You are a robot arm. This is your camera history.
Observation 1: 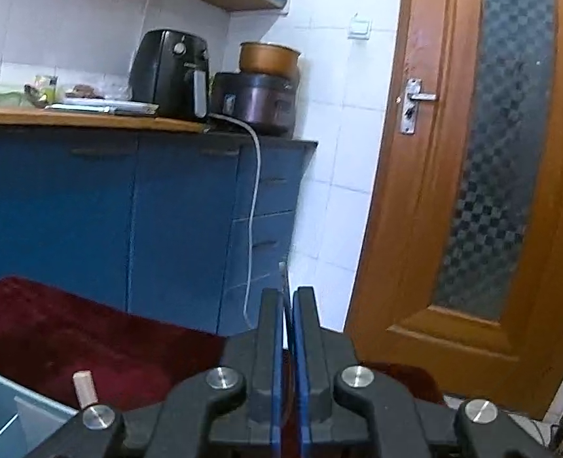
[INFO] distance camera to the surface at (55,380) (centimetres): 30
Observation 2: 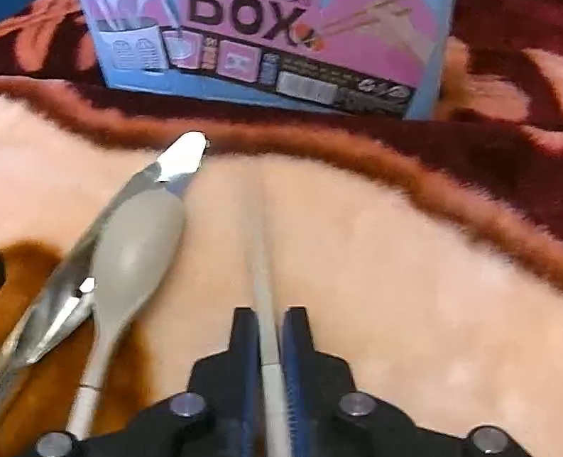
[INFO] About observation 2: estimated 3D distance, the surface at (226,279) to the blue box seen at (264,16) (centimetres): 11
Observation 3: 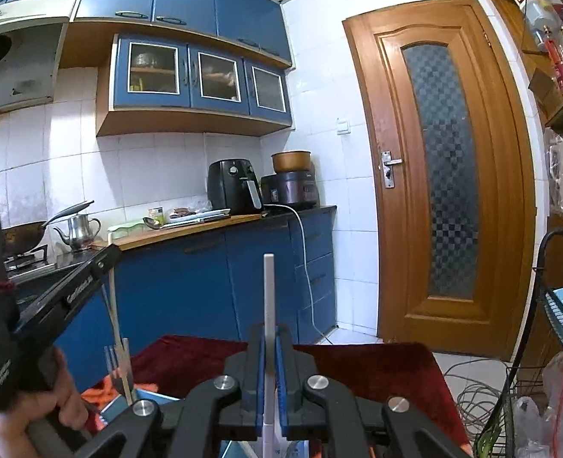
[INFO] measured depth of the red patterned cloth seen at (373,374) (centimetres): 34
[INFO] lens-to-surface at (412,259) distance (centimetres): 118
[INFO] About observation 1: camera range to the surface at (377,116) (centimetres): 134
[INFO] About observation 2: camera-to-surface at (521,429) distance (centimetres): 10
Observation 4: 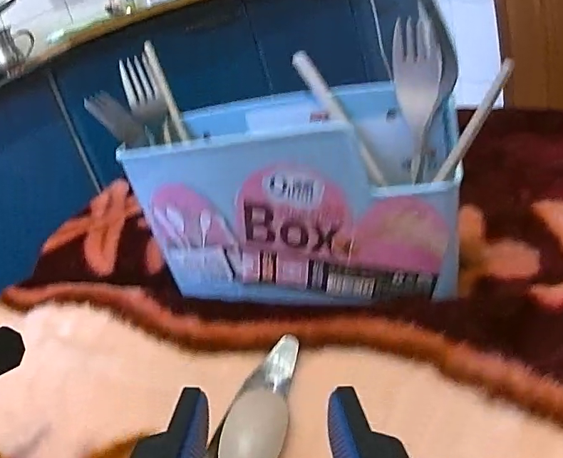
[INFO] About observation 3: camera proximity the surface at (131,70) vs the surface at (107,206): surface at (131,70)
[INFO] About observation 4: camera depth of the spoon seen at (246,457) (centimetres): 17
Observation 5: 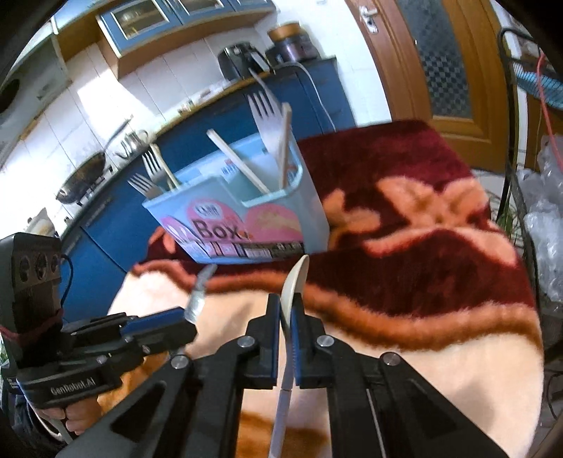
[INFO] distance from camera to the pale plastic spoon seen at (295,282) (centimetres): 12
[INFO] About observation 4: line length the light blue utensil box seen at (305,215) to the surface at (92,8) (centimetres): 125
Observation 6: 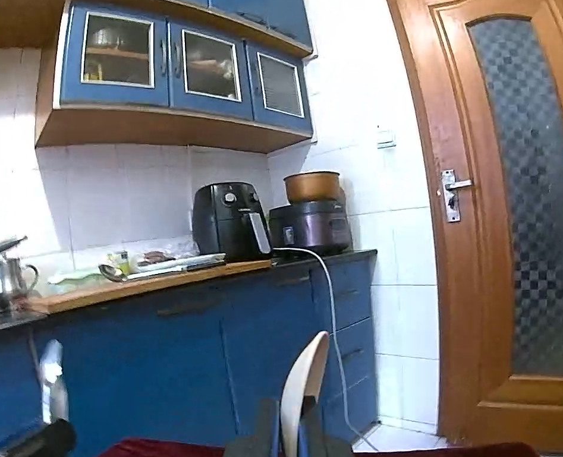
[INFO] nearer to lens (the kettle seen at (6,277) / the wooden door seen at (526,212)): kettle
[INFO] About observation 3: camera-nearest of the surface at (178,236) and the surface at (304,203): surface at (178,236)
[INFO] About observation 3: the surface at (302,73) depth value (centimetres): 147
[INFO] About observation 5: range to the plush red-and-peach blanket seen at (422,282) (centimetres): 13
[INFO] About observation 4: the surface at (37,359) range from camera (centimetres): 26
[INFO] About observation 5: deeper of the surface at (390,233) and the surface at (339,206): surface at (339,206)
